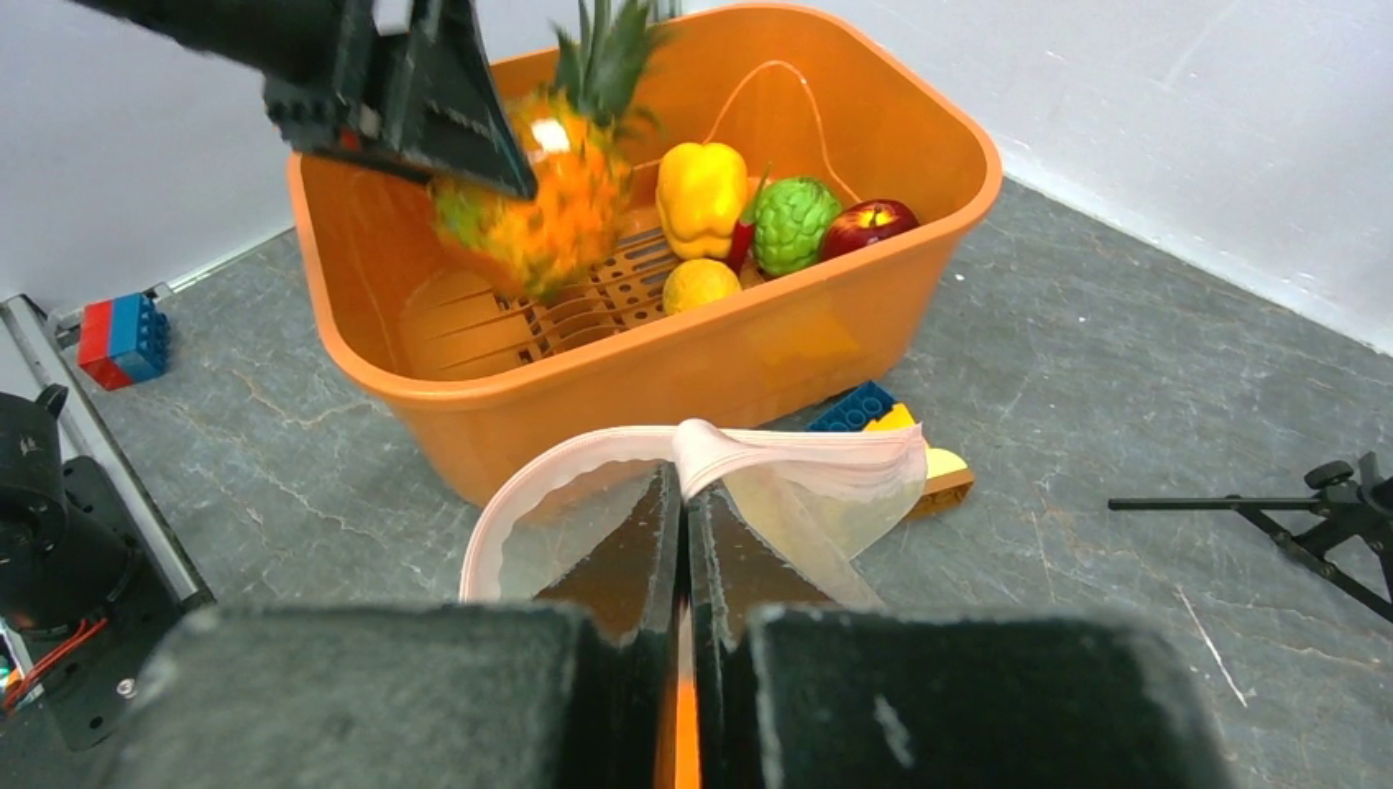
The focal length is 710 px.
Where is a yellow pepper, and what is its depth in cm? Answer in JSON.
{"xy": [703, 176], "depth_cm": 52.4}
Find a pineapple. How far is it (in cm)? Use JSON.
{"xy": [534, 245], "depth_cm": 36.4}
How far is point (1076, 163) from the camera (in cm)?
63.9
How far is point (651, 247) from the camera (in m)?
0.574
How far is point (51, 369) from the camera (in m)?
0.533
